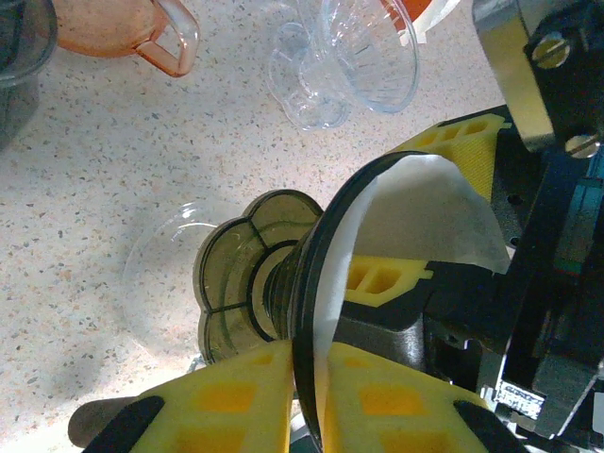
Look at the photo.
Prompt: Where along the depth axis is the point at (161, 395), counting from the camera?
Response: roughly 2.5 in

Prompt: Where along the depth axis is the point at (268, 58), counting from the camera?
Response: roughly 12.2 in

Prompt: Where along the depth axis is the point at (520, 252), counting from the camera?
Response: roughly 3.8 in

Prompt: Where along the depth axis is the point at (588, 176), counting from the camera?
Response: roughly 4.3 in

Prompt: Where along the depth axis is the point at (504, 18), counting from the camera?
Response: roughly 2.8 in

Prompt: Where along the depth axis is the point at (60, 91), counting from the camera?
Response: roughly 8.6 in

